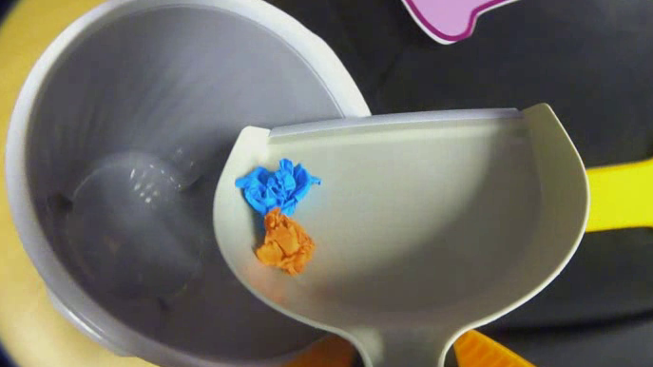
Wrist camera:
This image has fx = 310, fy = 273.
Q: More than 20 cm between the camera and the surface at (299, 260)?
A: no
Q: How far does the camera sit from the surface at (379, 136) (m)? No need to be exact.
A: 0.18
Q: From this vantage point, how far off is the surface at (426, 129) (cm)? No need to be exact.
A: 17
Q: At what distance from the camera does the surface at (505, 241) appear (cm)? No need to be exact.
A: 14
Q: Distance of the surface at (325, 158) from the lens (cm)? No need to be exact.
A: 19
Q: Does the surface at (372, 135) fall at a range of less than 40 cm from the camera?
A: yes
